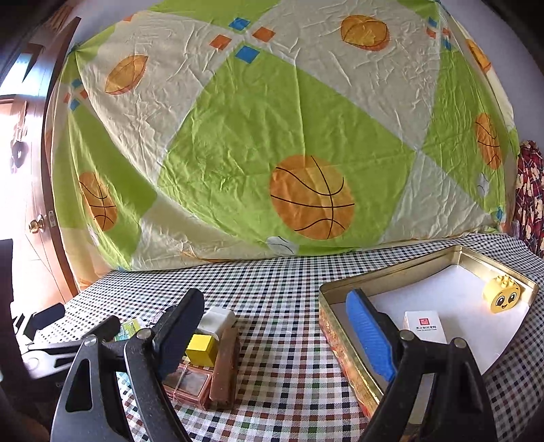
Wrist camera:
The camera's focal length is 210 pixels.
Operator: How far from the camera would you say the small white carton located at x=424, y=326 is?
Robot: Depth: 15.7 cm.
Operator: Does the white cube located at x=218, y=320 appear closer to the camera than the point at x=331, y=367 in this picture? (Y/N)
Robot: N
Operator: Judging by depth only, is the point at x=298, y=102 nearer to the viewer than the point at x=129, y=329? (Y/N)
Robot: N
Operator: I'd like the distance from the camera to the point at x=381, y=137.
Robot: The point at x=381, y=137 sits about 33.5 cm away.
